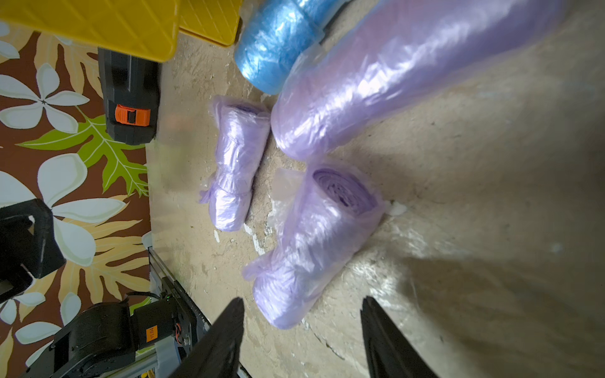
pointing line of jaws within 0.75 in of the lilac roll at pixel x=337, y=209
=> No.
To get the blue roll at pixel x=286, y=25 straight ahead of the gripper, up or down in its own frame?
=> Up.
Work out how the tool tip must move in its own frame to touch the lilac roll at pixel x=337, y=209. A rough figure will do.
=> Right 1 cm / up 4 cm / forward 1 cm.
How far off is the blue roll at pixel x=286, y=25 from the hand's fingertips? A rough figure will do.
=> Around 13 cm.
